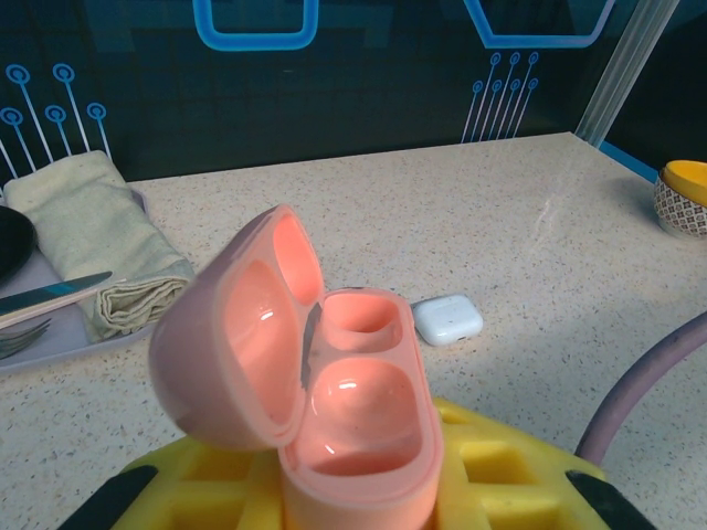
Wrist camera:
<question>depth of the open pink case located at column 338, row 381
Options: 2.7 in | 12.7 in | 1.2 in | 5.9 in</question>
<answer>2.7 in</answer>
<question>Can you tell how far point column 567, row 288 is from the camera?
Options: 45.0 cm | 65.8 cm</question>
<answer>45.0 cm</answer>
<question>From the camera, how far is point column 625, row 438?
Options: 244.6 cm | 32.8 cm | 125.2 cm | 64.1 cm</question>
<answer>32.8 cm</answer>
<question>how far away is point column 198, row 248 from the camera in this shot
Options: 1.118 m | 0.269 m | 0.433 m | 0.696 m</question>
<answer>0.433 m</answer>
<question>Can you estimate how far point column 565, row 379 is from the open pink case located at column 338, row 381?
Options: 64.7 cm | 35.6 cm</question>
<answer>35.6 cm</answer>
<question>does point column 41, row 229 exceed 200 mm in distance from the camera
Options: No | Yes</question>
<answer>Yes</answer>
